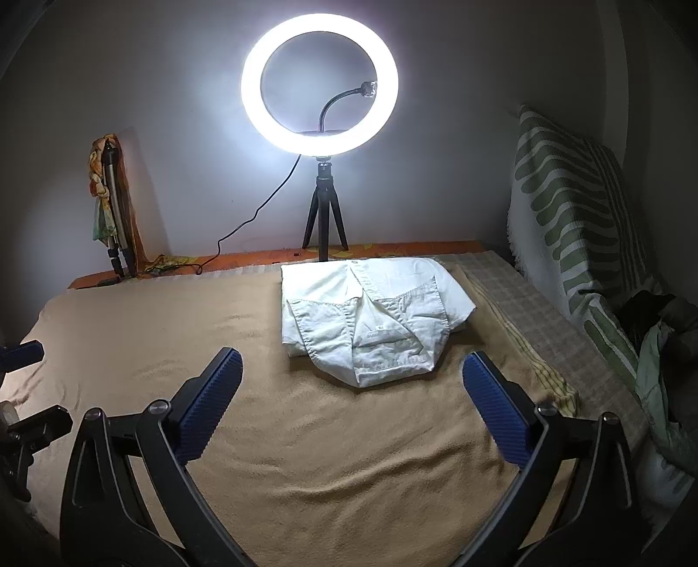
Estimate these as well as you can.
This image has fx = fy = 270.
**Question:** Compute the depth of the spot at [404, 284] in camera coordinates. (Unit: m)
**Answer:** 0.412 m.

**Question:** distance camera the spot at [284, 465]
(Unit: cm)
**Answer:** 21.4 cm.

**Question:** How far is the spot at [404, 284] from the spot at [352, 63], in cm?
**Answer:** 40.5 cm.

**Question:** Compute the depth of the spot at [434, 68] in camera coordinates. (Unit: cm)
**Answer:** 42.2 cm.

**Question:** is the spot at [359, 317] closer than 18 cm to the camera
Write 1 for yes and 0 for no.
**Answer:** 0

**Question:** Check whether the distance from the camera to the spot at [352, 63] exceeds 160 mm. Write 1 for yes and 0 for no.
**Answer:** 1

